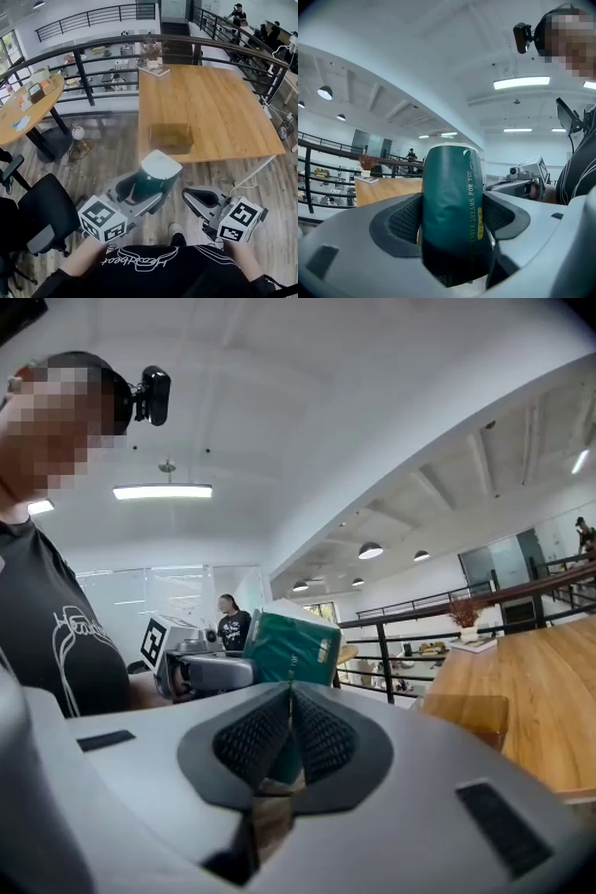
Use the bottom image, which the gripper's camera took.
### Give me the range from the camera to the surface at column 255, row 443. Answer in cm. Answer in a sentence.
Looking through the camera, the surface at column 255, row 443 is about 214.6 centimetres away.

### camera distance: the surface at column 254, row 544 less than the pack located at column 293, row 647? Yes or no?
no

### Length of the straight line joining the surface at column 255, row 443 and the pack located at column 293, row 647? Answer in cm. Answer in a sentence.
The distance separating the surface at column 255, row 443 and the pack located at column 293, row 647 is roughly 319.3 centimetres.

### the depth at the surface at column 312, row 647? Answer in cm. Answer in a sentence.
The z-distance from the camera to the surface at column 312, row 647 is 14.7 centimetres.

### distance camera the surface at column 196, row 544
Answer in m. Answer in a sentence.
The surface at column 196, row 544 is at a depth of 2.966 metres.

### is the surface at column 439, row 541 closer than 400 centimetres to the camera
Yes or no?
no

